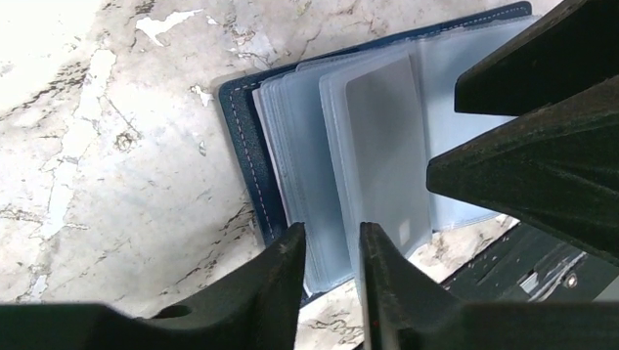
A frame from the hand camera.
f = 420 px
Determine whether the spot at pixel (444, 283) or the spot at pixel (129, 75) is closer to the camera. the spot at pixel (129, 75)
Find the depth of the spot at pixel (371, 23). roughly 17.4 centimeters
For my depth test, please say which of the spot at pixel (215, 305) and the spot at pixel (303, 254) is the farther object. the spot at pixel (303, 254)
How far into the scene is the spot at pixel (97, 184), counting from the camera? roughly 14.8 centimeters
Give an estimate of the distance between the spot at pixel (9, 160) and the spot at pixel (97, 184). roughly 2.4 centimeters
How far apart are the spot at pixel (444, 283) and the spot at pixel (215, 305) in real space, point to point? roughly 19.3 centimeters
